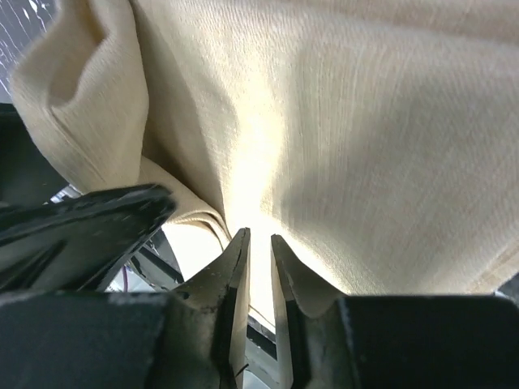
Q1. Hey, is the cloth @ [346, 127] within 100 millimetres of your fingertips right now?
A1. Yes.

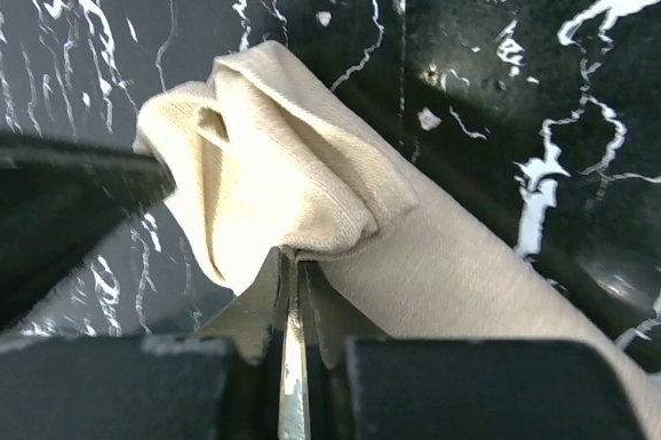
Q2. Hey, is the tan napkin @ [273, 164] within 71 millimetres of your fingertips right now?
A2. Yes.

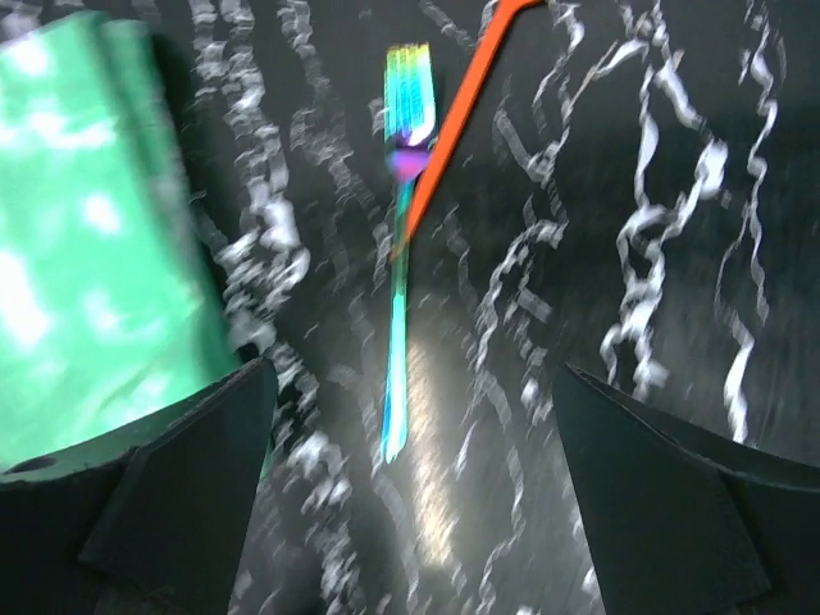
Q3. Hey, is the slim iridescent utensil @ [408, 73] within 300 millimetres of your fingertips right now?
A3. Yes.

